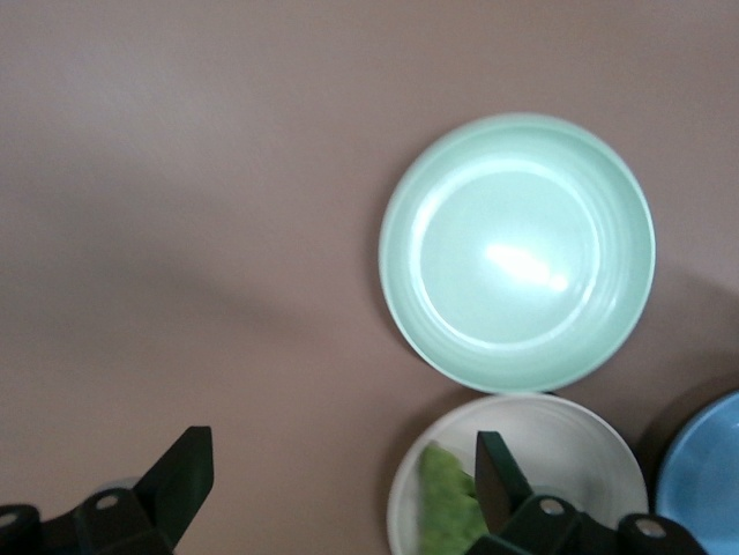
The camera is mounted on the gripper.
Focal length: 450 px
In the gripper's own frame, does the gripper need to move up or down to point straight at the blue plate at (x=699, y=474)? Down
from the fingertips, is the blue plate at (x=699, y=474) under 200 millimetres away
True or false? False
